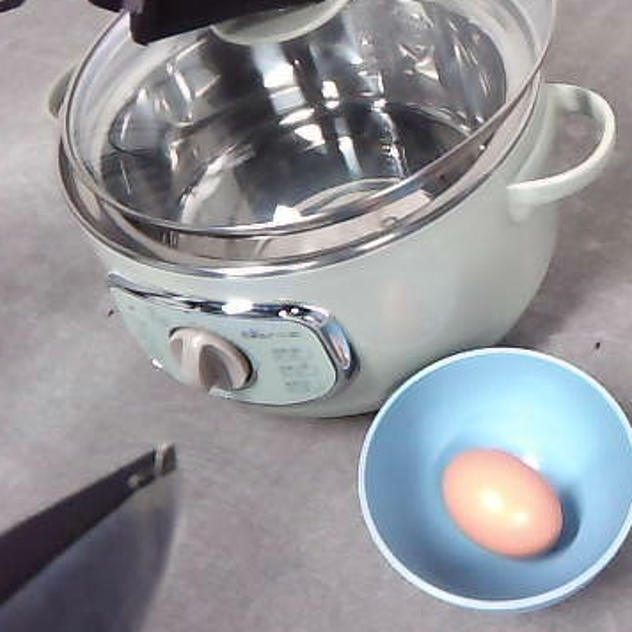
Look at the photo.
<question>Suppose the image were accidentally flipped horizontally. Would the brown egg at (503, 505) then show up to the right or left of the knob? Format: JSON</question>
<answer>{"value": "left"}</answer>
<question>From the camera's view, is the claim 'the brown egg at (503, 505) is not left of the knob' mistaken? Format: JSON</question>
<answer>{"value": "no"}</answer>
